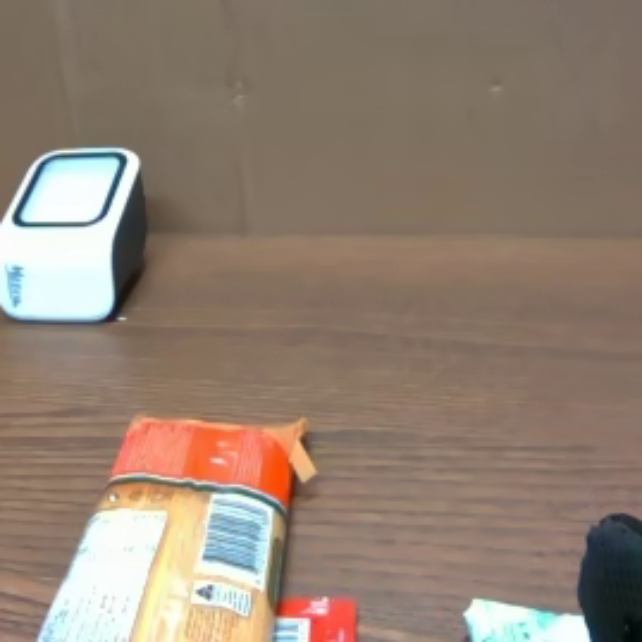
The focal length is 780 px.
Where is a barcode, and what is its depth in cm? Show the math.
Location: (235, 552)
Endpoints: (207, 535), (268, 545)
Span in pixels = √((268 - 207)² + (545 - 535)²) = 62 px
Physical span ≈ 2.5 cm
Distance from the camera = focal length × physical span / span in pixels = 780 × 2.5 / 62 = 31.5 cm
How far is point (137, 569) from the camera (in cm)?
29.2
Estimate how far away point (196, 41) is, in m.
0.600
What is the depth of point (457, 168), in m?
0.587
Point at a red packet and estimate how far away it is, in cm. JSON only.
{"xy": [313, 624], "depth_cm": 29.2}
